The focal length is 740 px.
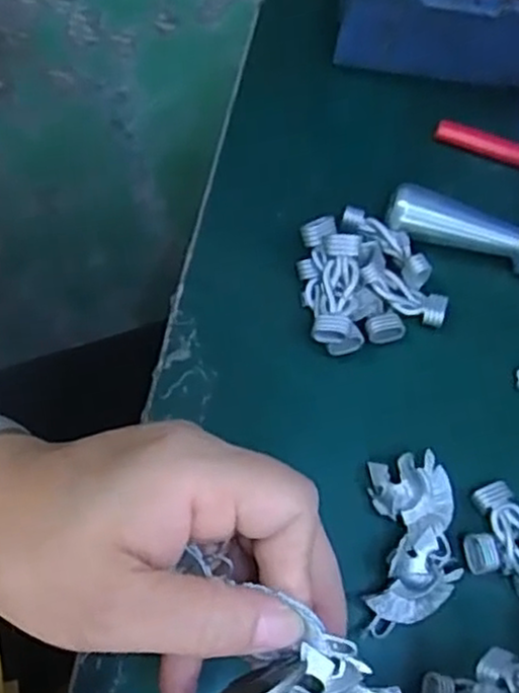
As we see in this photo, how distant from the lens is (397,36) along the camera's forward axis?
346mm

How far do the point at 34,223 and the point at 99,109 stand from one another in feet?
0.739

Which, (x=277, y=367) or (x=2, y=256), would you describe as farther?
(x=2, y=256)

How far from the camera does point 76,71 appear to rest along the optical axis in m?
1.237

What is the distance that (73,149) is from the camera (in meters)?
1.185

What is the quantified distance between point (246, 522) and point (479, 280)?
18.7 centimetres

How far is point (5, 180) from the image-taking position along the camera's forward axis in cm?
116.5

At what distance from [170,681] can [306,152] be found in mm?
245

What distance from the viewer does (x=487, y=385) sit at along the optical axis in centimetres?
32.5

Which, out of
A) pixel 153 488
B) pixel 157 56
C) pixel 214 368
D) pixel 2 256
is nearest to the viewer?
pixel 153 488

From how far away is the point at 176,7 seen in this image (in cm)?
125.7

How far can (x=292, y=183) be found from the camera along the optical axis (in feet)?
1.149

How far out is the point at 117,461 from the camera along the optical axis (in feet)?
0.631

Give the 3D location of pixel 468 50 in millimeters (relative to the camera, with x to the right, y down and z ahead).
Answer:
(91, -129, 350)

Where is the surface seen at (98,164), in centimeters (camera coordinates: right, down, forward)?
(-25.3, -28.0, 117.3)

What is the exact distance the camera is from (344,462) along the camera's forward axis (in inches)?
11.97

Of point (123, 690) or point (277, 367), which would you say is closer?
point (123, 690)

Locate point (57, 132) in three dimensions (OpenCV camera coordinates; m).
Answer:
(-0.325, -0.338, 1.199)

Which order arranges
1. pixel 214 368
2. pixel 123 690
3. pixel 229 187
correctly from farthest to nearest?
1. pixel 229 187
2. pixel 214 368
3. pixel 123 690

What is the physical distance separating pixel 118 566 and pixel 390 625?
0.138m

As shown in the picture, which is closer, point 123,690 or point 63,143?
point 123,690

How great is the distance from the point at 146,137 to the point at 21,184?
0.684ft

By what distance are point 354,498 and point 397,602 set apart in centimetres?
4.4
